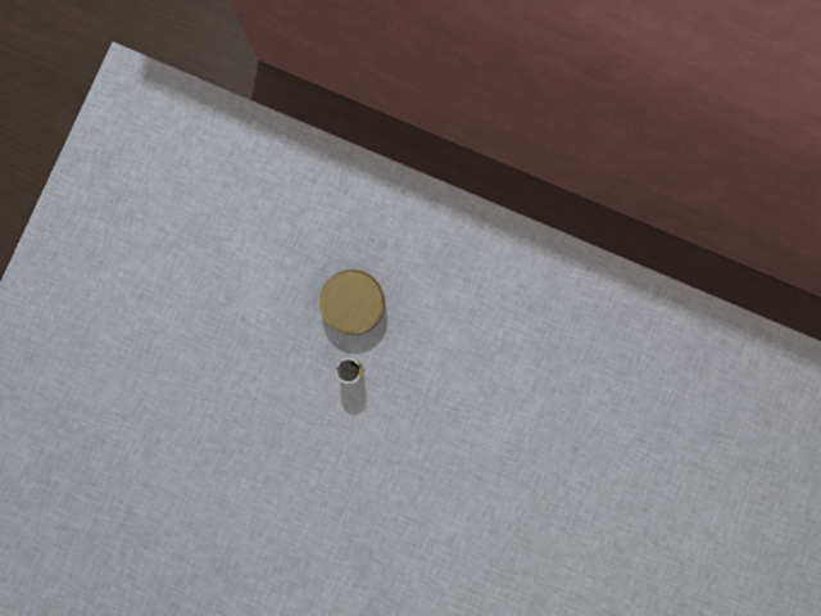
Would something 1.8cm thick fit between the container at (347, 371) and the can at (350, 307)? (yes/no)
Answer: yes
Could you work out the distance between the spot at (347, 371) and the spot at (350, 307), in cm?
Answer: 8.9cm
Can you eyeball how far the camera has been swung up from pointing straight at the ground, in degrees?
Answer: 4 deg
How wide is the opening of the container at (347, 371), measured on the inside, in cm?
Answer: 2.8cm
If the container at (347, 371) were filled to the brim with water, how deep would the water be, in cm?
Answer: 4.7cm
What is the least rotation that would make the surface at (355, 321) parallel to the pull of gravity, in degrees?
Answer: 90 deg
